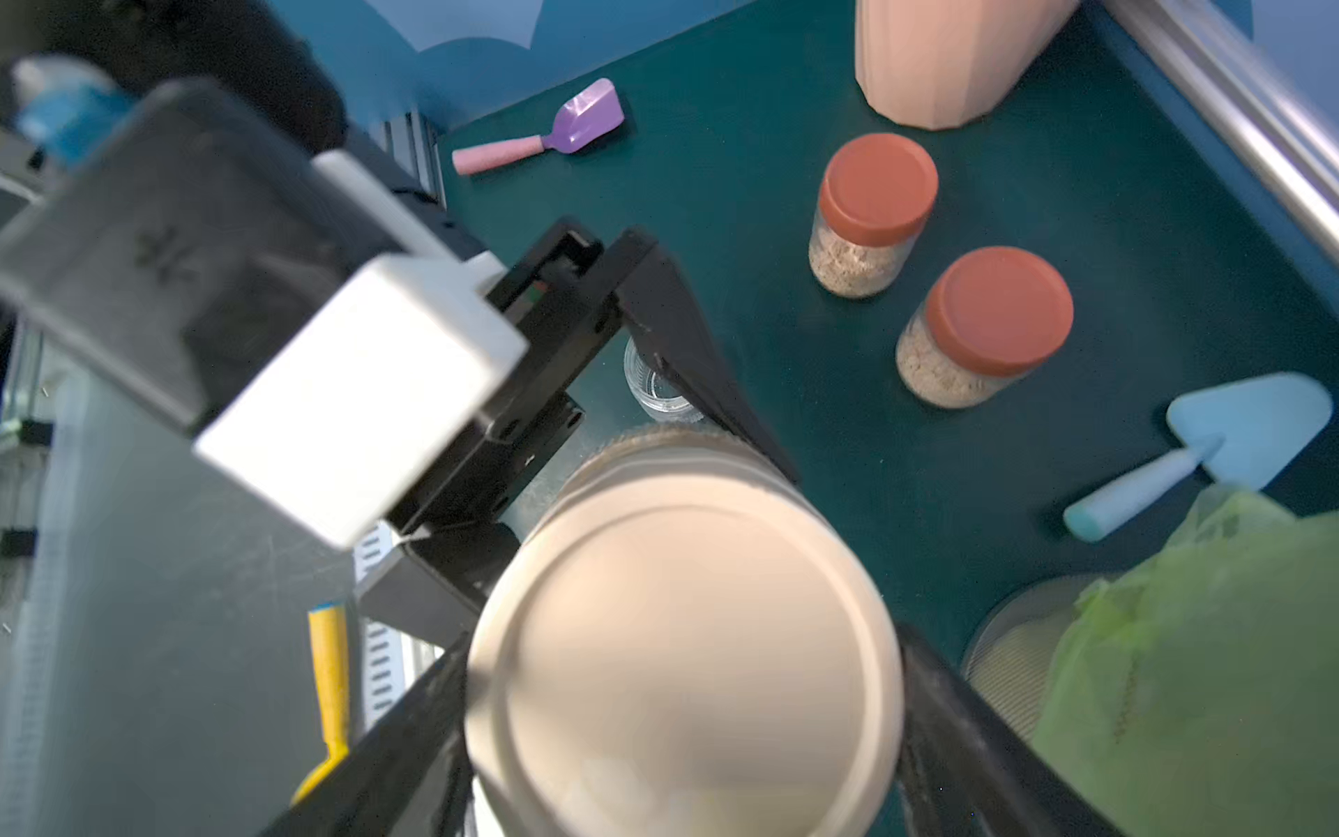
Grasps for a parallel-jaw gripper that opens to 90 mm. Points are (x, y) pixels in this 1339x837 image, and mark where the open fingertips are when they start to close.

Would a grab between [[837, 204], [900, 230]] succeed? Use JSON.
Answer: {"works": false, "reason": "too_narrow"}

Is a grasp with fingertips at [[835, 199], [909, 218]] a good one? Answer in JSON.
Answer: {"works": false, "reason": "too_narrow"}

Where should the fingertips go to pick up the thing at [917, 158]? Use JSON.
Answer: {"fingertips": [[816, 195], [931, 223]]}

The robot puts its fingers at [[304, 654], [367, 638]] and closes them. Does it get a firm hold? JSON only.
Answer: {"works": true}

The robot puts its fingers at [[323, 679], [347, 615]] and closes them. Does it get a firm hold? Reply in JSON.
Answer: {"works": false, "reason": "too_narrow"}

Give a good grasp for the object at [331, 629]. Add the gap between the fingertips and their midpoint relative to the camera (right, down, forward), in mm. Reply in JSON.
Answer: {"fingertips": [[312, 668], [358, 663]], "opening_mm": 48, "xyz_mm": [-305, 233, 426]}

